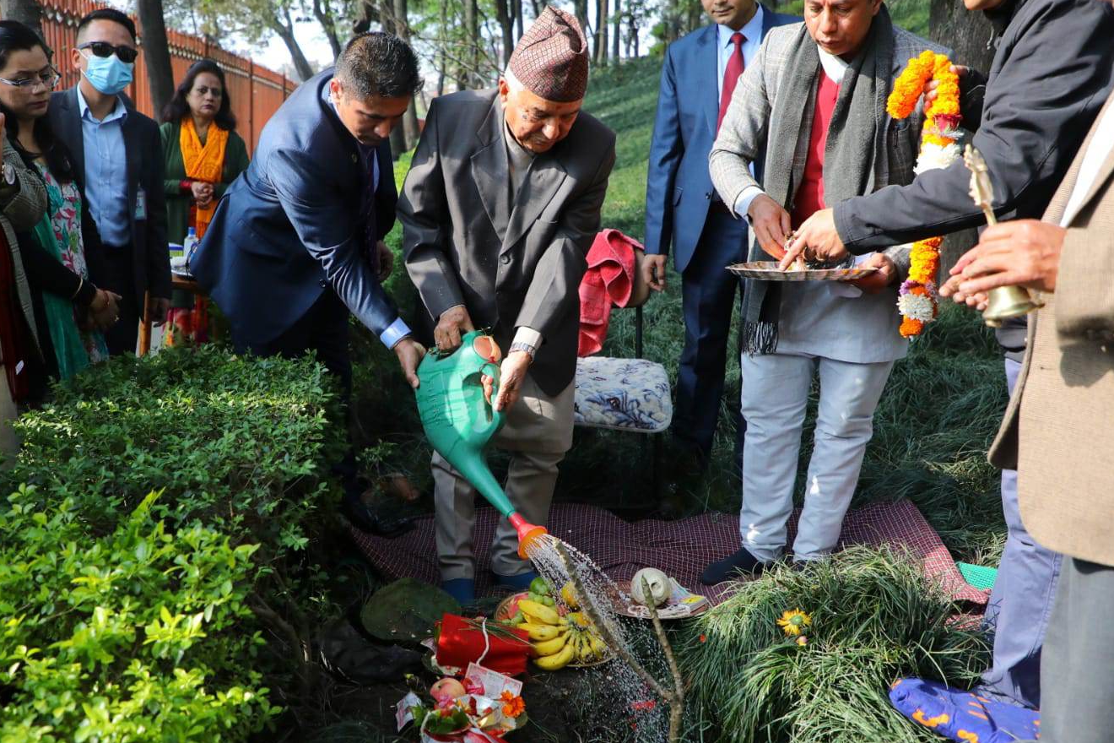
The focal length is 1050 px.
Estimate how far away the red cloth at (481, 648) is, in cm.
315.4
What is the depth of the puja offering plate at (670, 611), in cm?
342.6
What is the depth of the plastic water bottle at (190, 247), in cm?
614.5
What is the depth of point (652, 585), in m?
3.52
